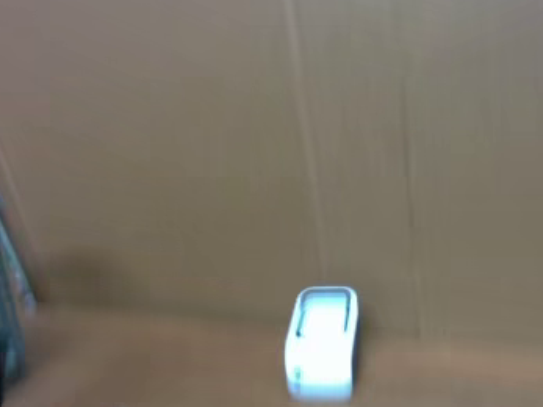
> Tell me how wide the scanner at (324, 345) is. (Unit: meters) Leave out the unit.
0.098
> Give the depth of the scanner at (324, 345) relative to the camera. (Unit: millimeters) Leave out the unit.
668
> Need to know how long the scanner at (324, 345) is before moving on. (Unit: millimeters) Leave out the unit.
163
